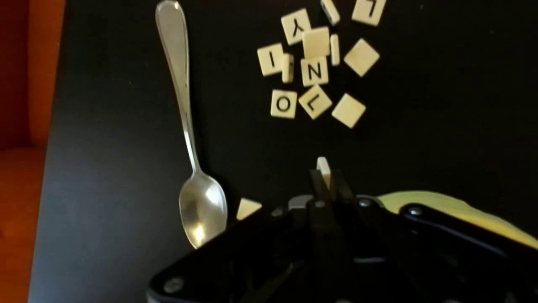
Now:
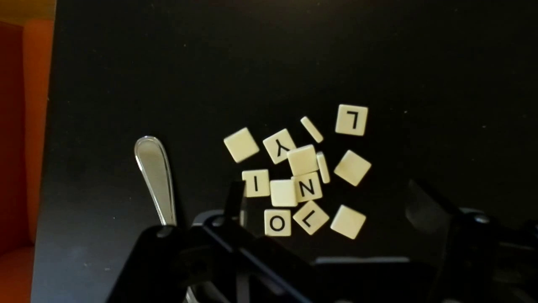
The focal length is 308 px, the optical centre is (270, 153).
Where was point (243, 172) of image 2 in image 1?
[259, 50]
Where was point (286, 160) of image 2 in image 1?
[299, 41]
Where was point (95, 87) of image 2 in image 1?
out of view
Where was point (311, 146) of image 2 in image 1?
[326, 28]
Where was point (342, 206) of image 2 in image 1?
[345, 94]
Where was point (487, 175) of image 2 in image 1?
[485, 79]
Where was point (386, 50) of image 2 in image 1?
out of view
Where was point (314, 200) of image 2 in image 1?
[320, 85]
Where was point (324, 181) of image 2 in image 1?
[334, 62]
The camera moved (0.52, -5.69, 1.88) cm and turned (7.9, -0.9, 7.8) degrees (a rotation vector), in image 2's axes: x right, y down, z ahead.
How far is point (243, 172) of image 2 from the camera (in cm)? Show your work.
Same point in image 1: (259, 50)
Lens distortion: small
With the camera's turn undone = (259, 50) rotated by (-7.9, 0.9, -7.8) degrees = (254, 97)
Disparity in y = 97 - 172 = -75 px
Pixels from centre = 97 - 153 = -56 px
Depth = (focal length × move down - pixels from centre × move ahead) / disparity = (308 × (-5.69) - (-56) × 1.88) / (-75) = (-1752.52 - (-105.28)) / (-75) = -1647.24 / (-75) = 22.0 cm
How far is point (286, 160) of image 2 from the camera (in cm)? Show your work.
Same point in image 1: (299, 41)
Lens distortion: small
With the camera's turn undone = (299, 41) rotated by (-7.9, 0.9, -7.8) degrees = (291, 84)
Disparity in y = 84 - 160 = -76 px
Pixels from centre = 84 - 153 = -69 px
Depth = (focal length × move down - pixels from centre × move ahead) / disparity = (308 × (-5.69) - (-69) × 1.88) / (-76) = (-1752.52 - (-129.72)) / (-76) = -1622.8 / (-76) = 21.4 cm
